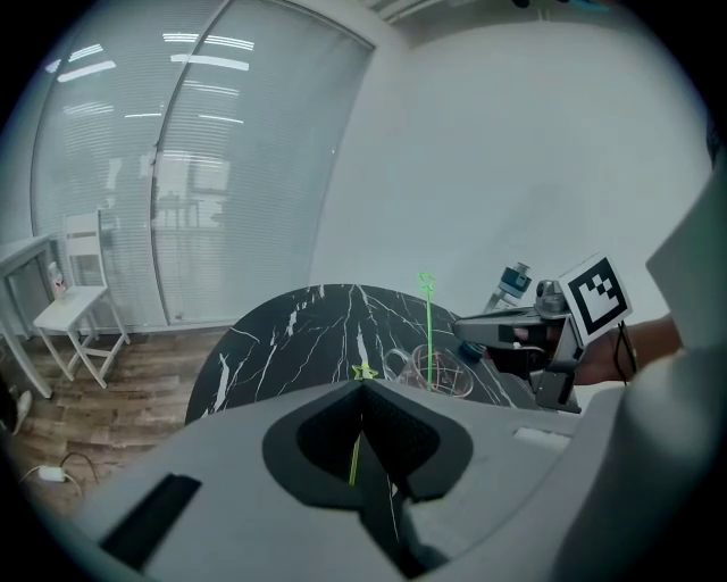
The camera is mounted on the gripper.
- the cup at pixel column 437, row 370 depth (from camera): 10 inches
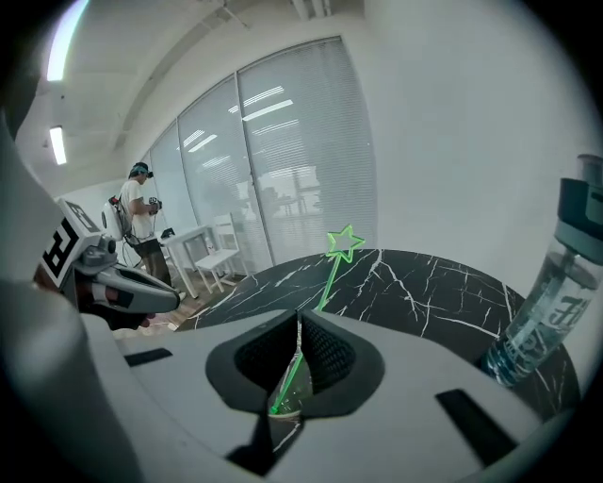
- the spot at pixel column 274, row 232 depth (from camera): 58 inches
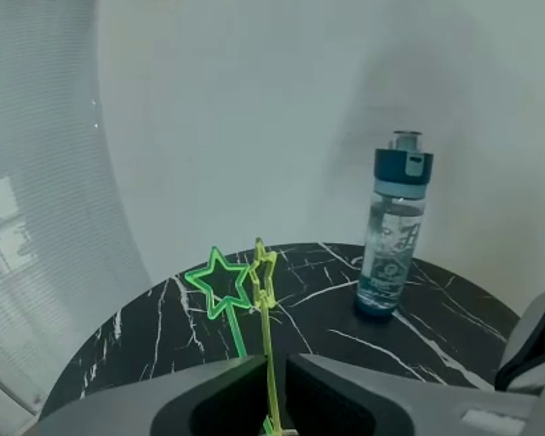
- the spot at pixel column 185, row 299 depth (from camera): 14 inches
